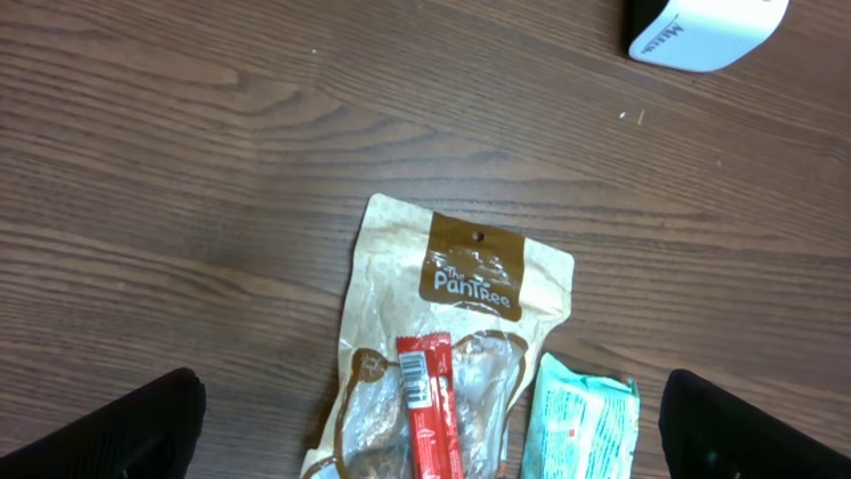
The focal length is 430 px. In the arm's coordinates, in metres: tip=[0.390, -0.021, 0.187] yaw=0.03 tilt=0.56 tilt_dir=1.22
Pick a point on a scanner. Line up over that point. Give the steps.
Scanner: at (704, 27)
Where the gripper would land: (360, 312)
Offset right in the picture ≈ 0.225 m
Offset up in the picture ≈ 0.195 m
Picture right, in the arm's axes = (cos(yaw), sin(yaw)) = (cos(0.03), sin(0.03)) = (1.000, 0.030)
Picture up, in the arm's axes = (-sin(yaw), cos(yaw)) = (-0.030, 1.000)
Move = offset right · picture right + offset up · picture up = 0.225 · (1.000, 0.030) + 0.195 · (-0.030, 1.000) = (0.219, 0.202) m
Target = tip + move = (0.390, -0.021) + (0.219, 0.202) = (0.609, 0.181) m
Length of the move = √(0.219² + 0.202²) = 0.298 m
Already lined up (within 0.02 m)? 0.298 ≥ 0.02, so no
